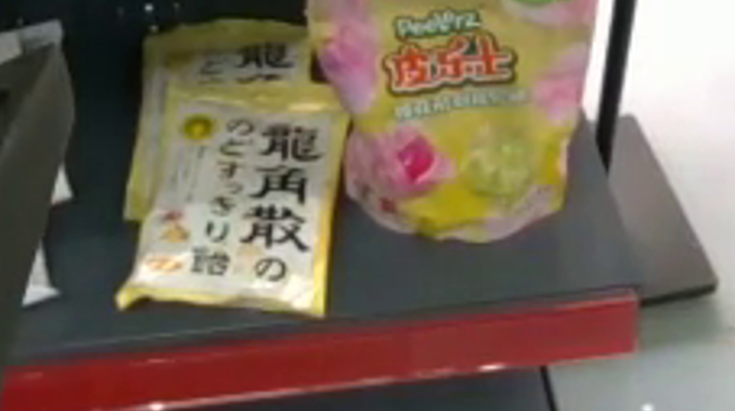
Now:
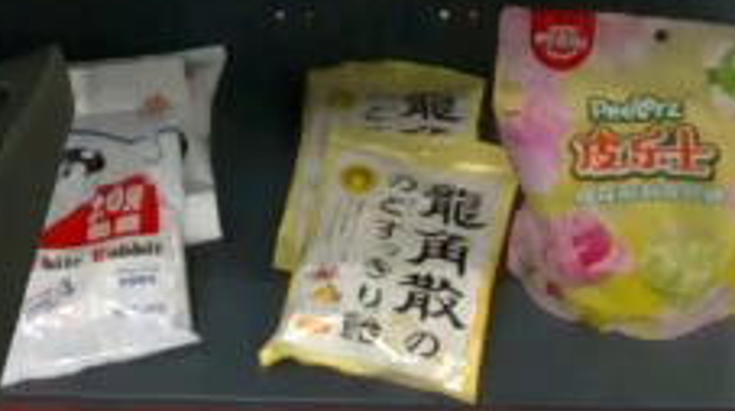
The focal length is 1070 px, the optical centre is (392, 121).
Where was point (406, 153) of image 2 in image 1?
[242, 100]
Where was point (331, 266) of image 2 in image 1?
[178, 209]
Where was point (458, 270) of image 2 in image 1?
[298, 199]
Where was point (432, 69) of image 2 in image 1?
[262, 23]
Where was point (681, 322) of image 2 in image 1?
[507, 221]
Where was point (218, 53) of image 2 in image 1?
[54, 28]
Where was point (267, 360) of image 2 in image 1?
[123, 303]
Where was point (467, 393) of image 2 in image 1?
[316, 308]
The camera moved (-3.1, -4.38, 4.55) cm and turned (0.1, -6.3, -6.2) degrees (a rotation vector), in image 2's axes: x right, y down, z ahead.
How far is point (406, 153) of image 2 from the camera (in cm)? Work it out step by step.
Same point in image 1: (242, 100)
Lens distortion: small
Corrected for the turn = (242, 100) rotated by (-0.1, 6.3, 6.2) degrees = (363, 92)
Parallax in y = 92 - 153 = -61 px
Pixels from centre = 92 - 121 = -29 px
Depth = (focal length * move down - pixels from centre * move ahead) / parallax = (1070 * (-4.38) - (-29) * 4.55) / (-61) = (-4686.6 - (-131.95)) / (-61) = -4554.65 / (-61) = 74.7 cm
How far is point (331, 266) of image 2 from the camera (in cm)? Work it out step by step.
Same point in image 1: (178, 209)
Lens distortion: small
Corrected for the turn = (178, 209) rotated by (-0.1, 6.3, 6.2) degrees = (290, 192)
Parallax in y = 192 - 266 = -74 px
Pixels from centre = 192 - 121 = 71 px
Depth = (focal length * move down - pixels from centre * move ahead) / parallax = (1070 * (-4.38) - 71 * 4.55) / (-74) = (-4686.6 - 323.05) / (-74) = -5009.65 / (-74) = 67.7 cm
